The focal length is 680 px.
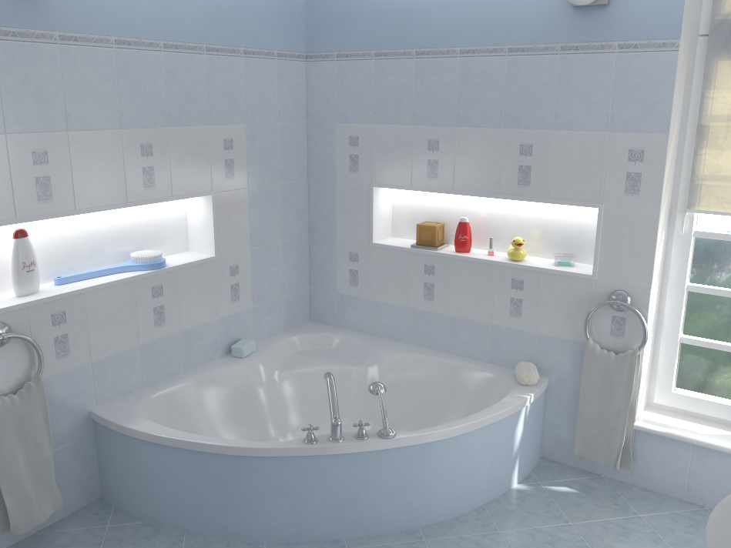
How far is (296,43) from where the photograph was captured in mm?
3810

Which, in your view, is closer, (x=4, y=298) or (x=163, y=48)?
(x=4, y=298)

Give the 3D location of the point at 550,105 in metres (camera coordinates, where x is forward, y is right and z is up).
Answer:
(3.15, 0.85, 0.78)

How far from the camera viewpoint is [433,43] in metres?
3.42

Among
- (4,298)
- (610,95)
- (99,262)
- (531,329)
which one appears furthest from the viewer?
(531,329)

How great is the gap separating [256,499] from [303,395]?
3.18 feet

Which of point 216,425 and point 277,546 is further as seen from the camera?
point 216,425

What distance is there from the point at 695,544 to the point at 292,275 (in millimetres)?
2465

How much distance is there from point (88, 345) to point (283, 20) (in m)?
1.98

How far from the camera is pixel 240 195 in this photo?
3624mm

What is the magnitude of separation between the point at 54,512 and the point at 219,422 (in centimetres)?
85

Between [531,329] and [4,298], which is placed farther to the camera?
[531,329]

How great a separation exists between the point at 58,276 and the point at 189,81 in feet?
3.55

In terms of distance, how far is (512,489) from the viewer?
3.25 meters

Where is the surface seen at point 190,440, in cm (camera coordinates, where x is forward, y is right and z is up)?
(279, -71, -68)

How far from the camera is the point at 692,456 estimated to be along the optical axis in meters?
3.10

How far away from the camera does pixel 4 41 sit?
2.52 meters

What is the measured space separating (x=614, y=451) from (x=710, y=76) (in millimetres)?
1737

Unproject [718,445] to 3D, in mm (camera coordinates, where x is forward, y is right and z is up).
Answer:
(3000, 1556, -756)

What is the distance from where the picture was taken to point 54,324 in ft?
9.34

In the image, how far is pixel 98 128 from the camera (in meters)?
2.88

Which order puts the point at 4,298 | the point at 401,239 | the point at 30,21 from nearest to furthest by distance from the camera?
the point at 30,21
the point at 4,298
the point at 401,239

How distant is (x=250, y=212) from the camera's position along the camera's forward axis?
12.2 ft
